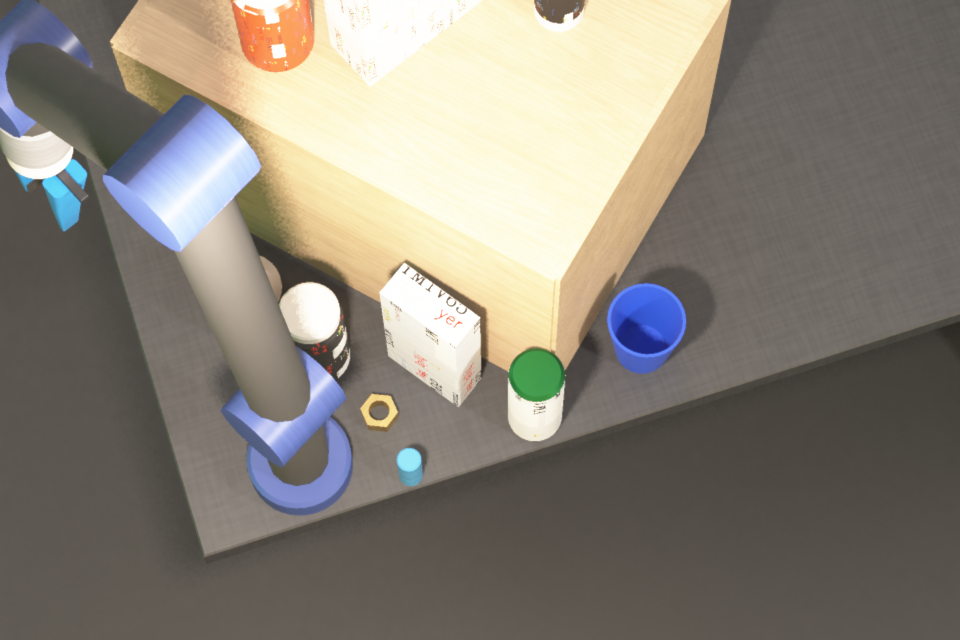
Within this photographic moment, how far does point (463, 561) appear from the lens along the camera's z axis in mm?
3070

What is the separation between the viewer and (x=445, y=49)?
6.799 ft

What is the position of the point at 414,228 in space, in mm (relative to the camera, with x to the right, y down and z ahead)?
(-59, -82, 2069)

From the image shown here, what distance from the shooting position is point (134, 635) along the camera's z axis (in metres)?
3.039

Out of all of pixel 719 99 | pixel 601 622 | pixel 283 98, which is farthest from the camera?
pixel 601 622

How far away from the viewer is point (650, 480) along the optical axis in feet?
10.189

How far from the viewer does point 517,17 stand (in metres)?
2.083

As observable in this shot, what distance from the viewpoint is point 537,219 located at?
6.613 ft

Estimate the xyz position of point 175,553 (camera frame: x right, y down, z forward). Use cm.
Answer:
(-40.6, 31.1, 307.6)

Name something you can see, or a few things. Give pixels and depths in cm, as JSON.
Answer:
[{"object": "jar", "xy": [317, 325], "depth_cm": 217.0}, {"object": "nut", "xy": [375, 402], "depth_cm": 227.1}]

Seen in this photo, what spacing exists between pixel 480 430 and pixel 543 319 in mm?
214

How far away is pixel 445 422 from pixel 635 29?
0.449m

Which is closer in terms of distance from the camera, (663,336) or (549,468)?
(663,336)

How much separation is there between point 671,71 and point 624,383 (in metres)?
0.365

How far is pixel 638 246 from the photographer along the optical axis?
2339mm

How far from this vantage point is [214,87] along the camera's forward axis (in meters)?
2.061

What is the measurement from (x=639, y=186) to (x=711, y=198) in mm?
225

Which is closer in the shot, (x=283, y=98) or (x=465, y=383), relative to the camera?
(x=283, y=98)
